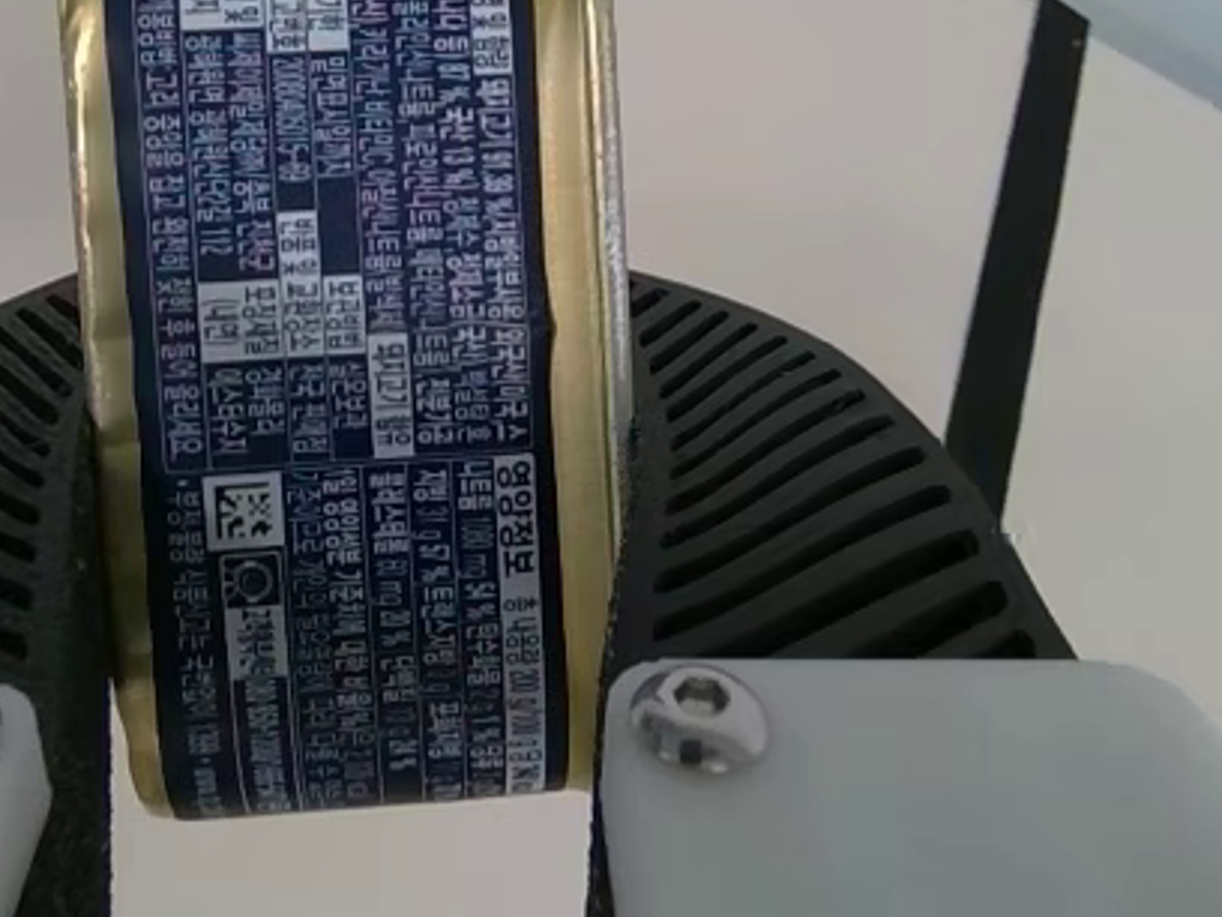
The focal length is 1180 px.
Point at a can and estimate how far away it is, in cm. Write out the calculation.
Location: (345, 127)
Endpoints: (88, 362), (623, 323)
Span in pixels = √((623 - 88)² + (362 - 323)²) = 536 px
Actual span ≈ 4.4 cm
Depth = focal length · actual span / span in pixels = 1180 · 4.4 / 536 = 9.7 cm
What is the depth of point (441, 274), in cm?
9.7
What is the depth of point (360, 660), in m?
0.10
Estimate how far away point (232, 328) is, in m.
0.10
